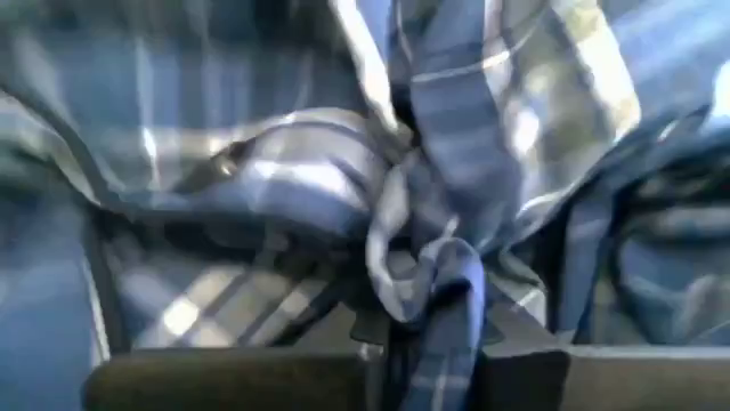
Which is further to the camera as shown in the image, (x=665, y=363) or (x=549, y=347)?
(x=549, y=347)

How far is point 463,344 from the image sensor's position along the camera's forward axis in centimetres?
6.3

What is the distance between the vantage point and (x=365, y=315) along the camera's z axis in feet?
0.23

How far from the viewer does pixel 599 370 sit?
0.04m

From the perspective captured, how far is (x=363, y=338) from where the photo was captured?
6.0 centimetres

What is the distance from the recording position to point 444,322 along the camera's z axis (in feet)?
0.24

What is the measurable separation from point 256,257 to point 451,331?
0.06m

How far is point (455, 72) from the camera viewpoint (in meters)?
0.09

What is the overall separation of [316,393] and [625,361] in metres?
0.03

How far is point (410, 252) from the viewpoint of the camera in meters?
0.09

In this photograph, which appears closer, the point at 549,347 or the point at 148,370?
the point at 148,370

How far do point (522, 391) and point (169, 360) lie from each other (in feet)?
0.13

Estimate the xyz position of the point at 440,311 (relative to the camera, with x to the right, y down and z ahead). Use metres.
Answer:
(0.015, 0.021, 0.074)

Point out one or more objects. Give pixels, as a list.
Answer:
- plaid shirt (431,268)

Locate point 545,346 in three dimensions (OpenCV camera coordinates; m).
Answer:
(0.028, 0.022, 0.057)

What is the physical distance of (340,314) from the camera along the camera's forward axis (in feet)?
0.23
